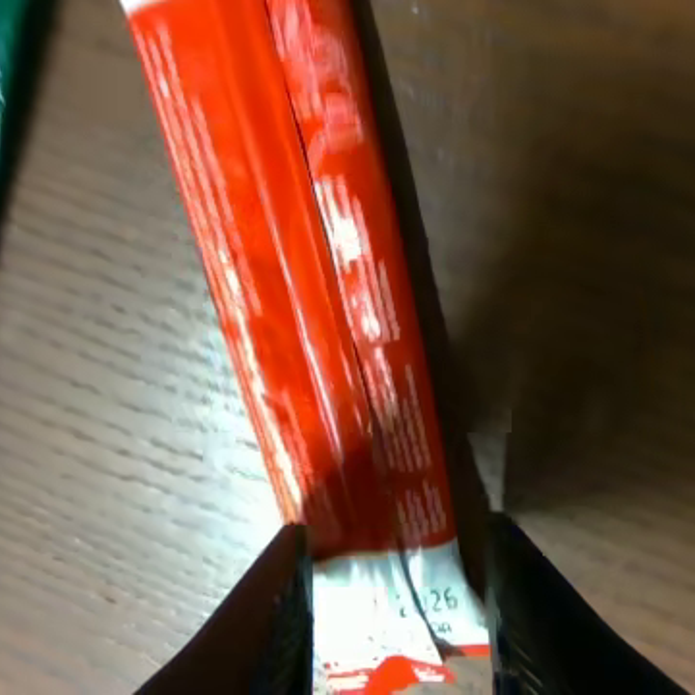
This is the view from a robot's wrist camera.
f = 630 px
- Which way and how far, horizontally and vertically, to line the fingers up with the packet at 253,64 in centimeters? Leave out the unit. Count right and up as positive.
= (-1.6, 7.1)
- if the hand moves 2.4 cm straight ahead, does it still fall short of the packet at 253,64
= nope
